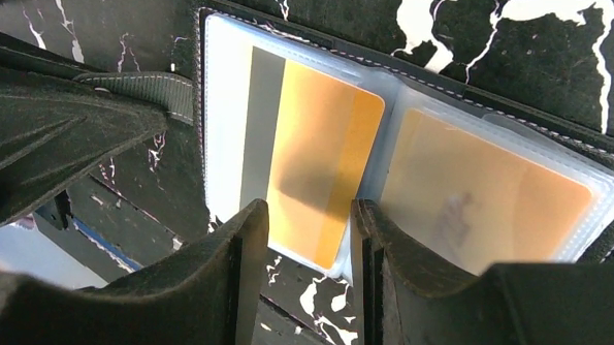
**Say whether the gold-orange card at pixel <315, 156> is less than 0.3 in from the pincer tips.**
No

